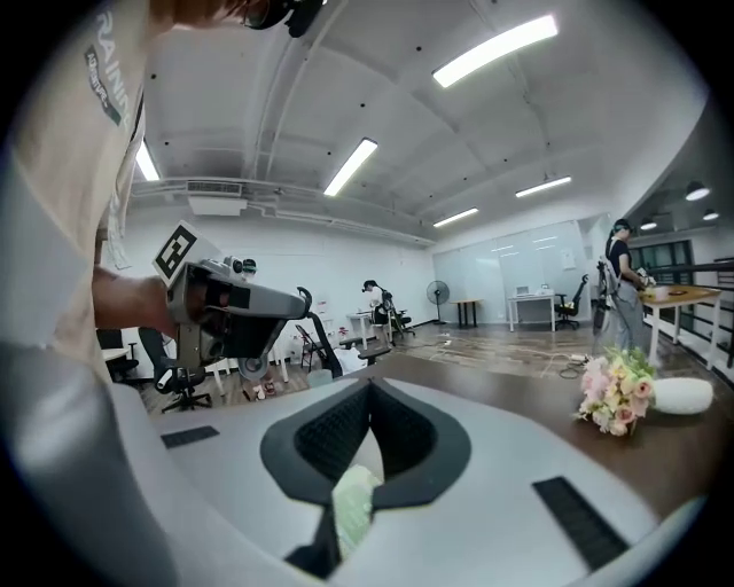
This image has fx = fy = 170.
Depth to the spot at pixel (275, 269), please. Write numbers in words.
Three hundred sixteen centimetres
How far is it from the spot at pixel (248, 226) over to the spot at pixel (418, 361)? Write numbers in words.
Three hundred eighty centimetres
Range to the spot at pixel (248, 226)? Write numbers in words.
Two hundred eighty-nine centimetres
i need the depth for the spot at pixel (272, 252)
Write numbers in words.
Three hundred fourteen centimetres
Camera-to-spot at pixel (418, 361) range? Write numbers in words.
Seventy-seven centimetres
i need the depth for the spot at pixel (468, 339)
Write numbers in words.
Three hundred thirty-three centimetres
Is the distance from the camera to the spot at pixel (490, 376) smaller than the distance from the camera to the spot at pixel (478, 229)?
Yes
